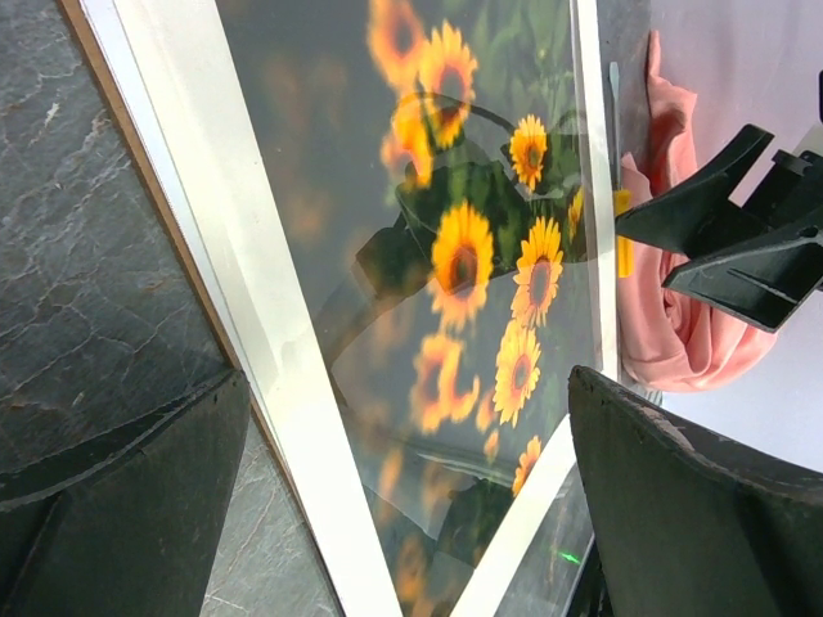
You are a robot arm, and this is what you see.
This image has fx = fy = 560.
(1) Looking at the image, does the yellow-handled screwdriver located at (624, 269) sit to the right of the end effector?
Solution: Yep.
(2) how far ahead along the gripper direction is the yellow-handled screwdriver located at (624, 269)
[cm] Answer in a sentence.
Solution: The yellow-handled screwdriver located at (624, 269) is 23.1 cm ahead.
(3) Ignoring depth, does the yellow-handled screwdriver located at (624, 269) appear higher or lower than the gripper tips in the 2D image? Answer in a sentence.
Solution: The yellow-handled screwdriver located at (624, 269) is higher in the 2D image.
